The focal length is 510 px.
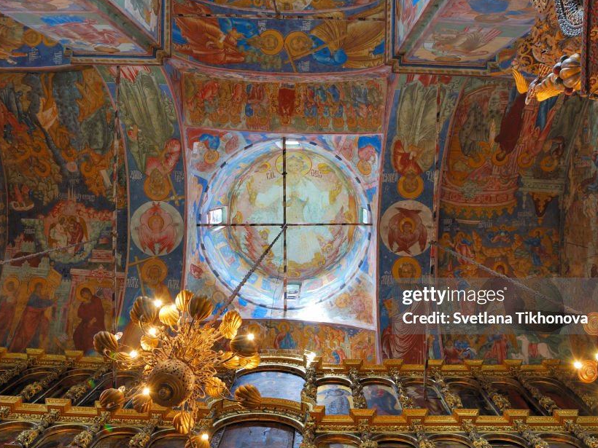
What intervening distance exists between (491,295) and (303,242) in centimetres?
539

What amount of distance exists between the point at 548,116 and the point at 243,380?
322 inches

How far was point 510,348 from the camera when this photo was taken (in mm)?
11534

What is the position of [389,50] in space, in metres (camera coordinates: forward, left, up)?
(9.58, -1.69, 3.26)

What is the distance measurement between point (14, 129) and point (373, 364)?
9.29 m

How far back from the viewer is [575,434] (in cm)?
724

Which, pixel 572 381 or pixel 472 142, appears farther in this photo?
pixel 472 142

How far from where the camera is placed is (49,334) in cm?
1234

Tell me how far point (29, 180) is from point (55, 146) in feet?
3.80

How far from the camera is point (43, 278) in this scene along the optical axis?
12570 millimetres

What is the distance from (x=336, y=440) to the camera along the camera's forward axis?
7.33 m

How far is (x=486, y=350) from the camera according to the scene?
38.2 feet

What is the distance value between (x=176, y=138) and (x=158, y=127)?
475mm

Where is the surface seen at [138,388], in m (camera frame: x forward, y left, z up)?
(5.62, 1.73, -1.77)

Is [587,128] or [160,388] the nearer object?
[160,388]

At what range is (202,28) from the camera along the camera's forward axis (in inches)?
412

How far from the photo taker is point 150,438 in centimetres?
746

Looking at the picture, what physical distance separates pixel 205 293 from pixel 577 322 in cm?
863

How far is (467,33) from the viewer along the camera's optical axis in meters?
7.81

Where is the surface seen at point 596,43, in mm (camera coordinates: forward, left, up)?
(3650, -2163, 1313)

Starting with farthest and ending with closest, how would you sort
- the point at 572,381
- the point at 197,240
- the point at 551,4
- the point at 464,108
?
1. the point at 197,240
2. the point at 464,108
3. the point at 572,381
4. the point at 551,4

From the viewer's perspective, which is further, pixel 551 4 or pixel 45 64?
pixel 45 64

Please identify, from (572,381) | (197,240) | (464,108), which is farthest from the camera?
(197,240)
